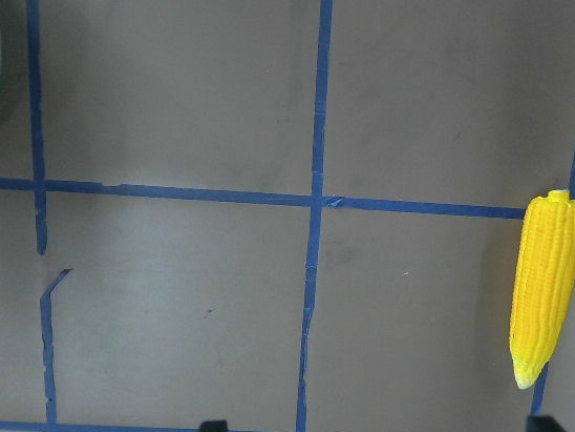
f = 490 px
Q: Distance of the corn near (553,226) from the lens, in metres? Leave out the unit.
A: 0.411
